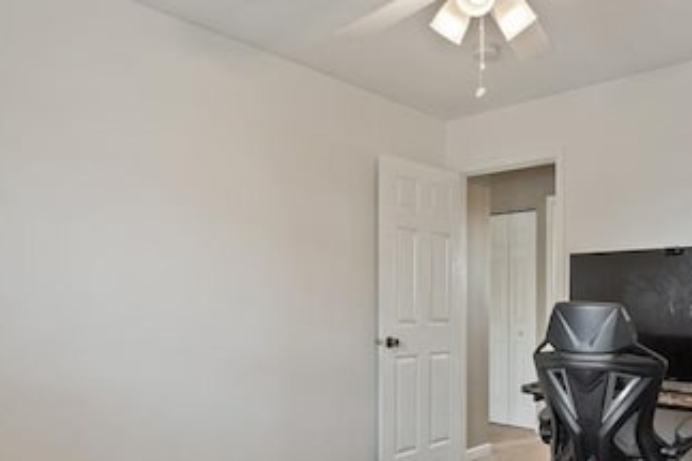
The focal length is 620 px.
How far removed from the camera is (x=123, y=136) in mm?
2886

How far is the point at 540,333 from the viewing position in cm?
545

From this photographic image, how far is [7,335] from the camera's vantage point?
248 cm

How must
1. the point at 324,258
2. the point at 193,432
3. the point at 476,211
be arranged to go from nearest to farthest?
1. the point at 193,432
2. the point at 324,258
3. the point at 476,211

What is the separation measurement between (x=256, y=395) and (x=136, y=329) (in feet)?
2.34

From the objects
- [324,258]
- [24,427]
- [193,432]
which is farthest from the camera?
[324,258]

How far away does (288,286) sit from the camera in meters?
3.40

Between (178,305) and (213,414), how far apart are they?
0.56 m

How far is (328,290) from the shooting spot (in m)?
3.58

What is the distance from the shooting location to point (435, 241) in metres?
4.09

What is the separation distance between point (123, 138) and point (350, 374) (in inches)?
68.4

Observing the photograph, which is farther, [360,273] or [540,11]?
[360,273]

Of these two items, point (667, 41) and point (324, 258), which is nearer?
point (667, 41)

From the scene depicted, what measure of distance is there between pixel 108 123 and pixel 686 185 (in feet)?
9.33

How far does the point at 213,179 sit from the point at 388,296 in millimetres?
1260

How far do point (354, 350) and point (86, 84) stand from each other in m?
1.91

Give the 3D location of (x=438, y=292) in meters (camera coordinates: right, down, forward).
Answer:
(0.63, 0.43, 4.05)

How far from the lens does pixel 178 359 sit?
2.94 metres

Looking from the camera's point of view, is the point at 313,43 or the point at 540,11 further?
the point at 313,43

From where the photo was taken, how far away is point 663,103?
3299 mm

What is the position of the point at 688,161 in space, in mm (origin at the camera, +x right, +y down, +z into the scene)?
(1853, -368, 3158)

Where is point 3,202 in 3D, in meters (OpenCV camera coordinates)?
(-1.26, -0.08, 2.54)

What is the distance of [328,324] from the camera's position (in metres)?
3.56
